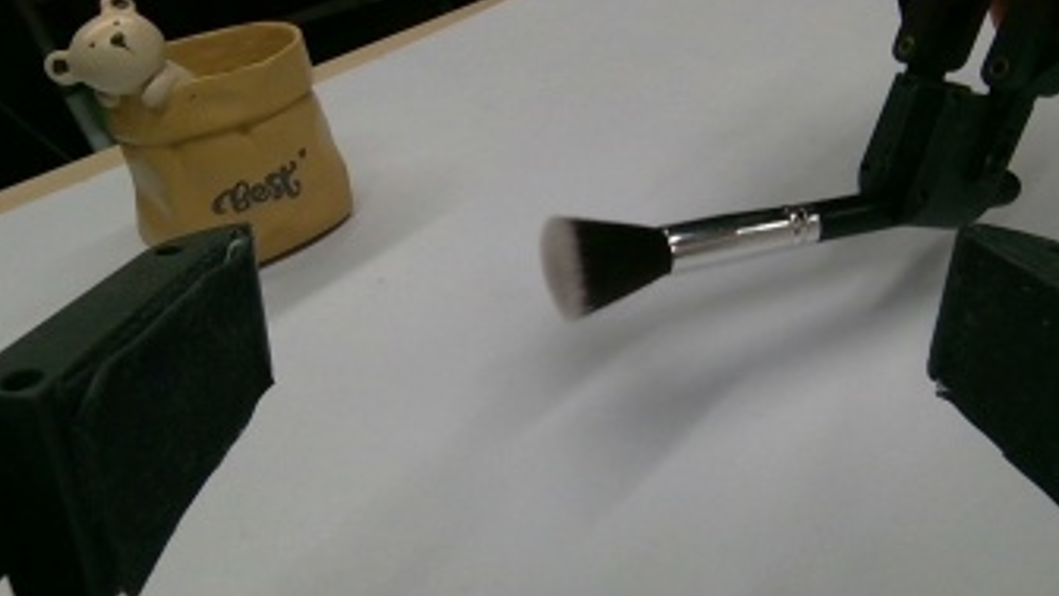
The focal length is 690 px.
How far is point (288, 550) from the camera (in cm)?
16.8
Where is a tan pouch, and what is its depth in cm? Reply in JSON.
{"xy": [234, 159], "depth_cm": 24.8}
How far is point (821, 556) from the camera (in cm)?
15.0
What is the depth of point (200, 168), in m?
0.244
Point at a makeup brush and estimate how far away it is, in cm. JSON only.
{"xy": [603, 257], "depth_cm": 18.1}
